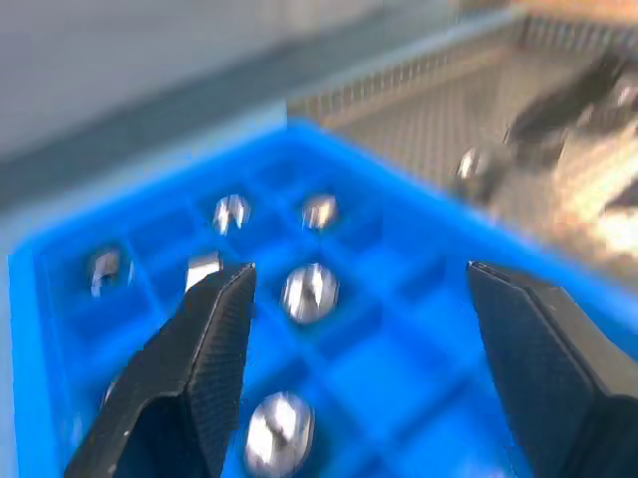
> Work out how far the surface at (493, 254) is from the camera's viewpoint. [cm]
20.0 cm
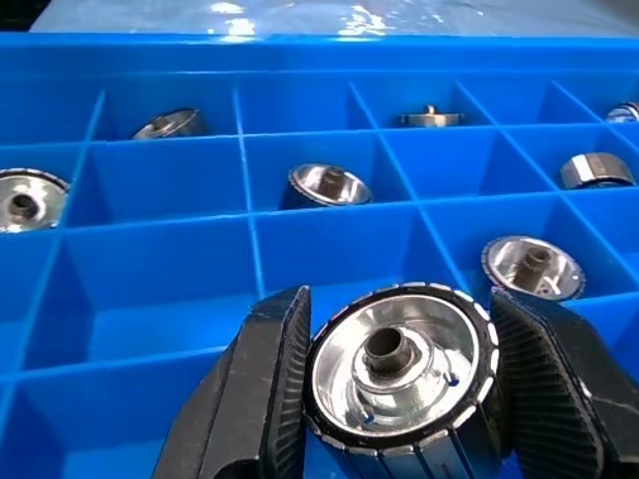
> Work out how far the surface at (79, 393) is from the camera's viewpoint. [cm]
11.5 cm
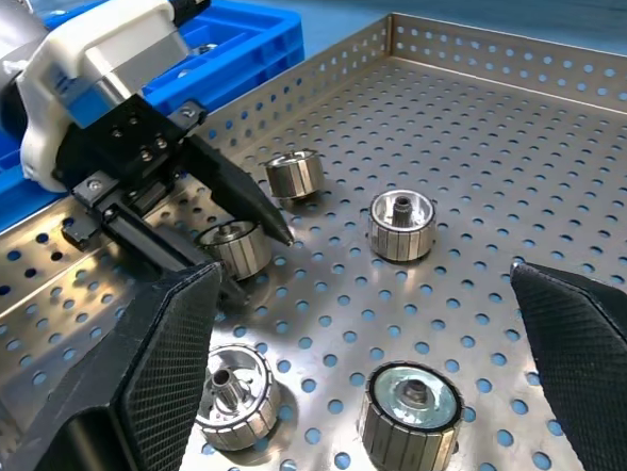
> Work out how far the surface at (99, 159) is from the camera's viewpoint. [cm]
19.3 cm
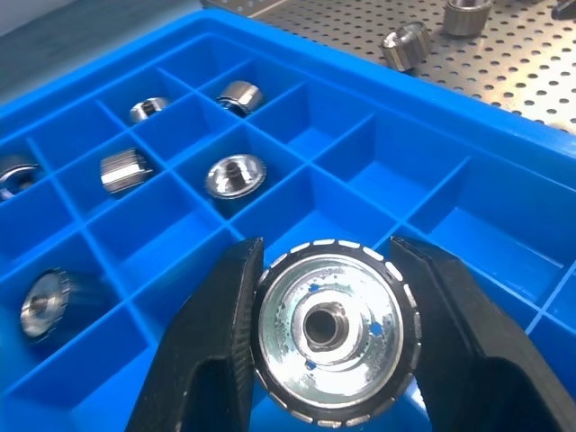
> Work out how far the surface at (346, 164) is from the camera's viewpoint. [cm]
19.7 cm
